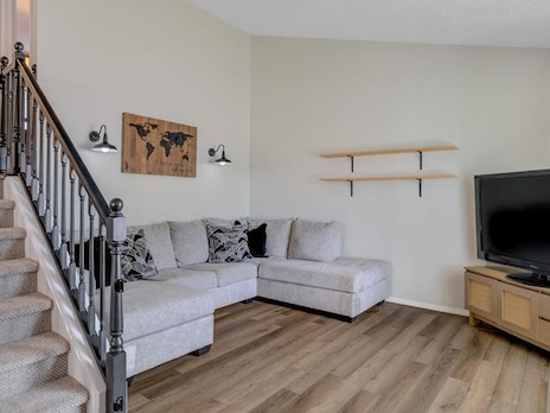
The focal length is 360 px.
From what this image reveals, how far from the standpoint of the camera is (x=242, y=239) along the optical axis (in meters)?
4.31

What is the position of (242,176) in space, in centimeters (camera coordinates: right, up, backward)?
(-49, 44, -521)

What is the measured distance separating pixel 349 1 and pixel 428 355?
3.07 metres

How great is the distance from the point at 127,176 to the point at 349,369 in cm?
271

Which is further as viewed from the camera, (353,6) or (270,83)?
(270,83)

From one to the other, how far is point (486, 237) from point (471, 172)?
27.3 inches

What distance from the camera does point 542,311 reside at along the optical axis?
115 inches

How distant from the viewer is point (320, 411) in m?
2.08

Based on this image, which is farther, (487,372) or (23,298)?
(487,372)

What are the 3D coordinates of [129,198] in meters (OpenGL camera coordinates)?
(-1.52, 0.08, -3.65)

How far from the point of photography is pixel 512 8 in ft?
9.78

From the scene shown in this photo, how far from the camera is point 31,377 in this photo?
1.68m

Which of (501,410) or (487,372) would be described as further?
(487,372)

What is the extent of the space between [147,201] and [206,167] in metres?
1.04

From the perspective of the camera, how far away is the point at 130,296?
2.44 meters

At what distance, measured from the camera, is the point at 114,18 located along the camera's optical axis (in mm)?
3430

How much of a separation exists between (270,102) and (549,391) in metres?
4.14

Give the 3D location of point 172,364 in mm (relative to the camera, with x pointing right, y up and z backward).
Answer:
(-735, -1123, -2525)

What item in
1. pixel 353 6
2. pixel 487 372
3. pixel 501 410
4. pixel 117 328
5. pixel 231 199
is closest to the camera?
pixel 117 328

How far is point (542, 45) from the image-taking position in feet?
11.7

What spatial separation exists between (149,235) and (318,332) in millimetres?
1818

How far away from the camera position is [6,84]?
2.59 m

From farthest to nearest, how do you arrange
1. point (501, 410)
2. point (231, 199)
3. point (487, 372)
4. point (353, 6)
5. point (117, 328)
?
point (231, 199), point (353, 6), point (487, 372), point (501, 410), point (117, 328)
